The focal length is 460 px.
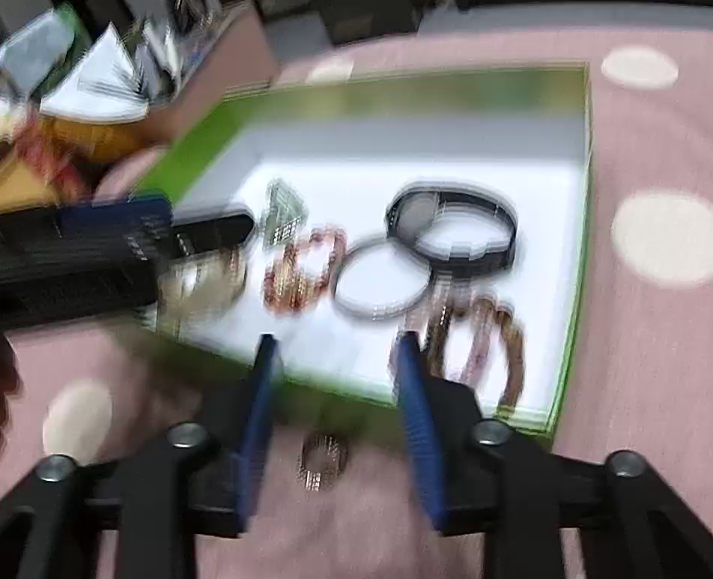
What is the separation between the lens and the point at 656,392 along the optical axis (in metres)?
0.171

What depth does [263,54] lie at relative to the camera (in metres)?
0.493

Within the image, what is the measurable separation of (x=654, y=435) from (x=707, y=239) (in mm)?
119

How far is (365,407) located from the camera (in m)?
0.151

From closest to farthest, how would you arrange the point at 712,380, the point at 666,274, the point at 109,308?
the point at 109,308 → the point at 712,380 → the point at 666,274

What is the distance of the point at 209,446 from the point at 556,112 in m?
0.258

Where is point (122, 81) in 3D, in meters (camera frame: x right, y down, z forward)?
(-0.276, -0.237, 0.450)

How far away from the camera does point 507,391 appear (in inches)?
7.62

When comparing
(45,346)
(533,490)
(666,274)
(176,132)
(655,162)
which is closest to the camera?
(533,490)

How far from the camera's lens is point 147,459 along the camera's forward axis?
75mm

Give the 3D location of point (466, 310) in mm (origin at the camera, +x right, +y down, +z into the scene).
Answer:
(54, 11, 223)

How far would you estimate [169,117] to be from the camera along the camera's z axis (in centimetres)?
42.6

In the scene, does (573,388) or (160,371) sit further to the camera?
(160,371)

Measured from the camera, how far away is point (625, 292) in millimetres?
206

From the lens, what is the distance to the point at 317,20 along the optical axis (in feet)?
6.660

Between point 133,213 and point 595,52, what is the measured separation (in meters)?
0.403

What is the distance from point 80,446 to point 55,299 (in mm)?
201

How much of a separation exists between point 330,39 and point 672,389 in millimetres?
1847

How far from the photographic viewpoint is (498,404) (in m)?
0.190

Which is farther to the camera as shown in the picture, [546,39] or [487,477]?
[546,39]

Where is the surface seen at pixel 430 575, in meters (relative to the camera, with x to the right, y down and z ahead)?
(0.030, 0.117, 0.159)

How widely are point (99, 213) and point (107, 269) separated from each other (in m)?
0.104
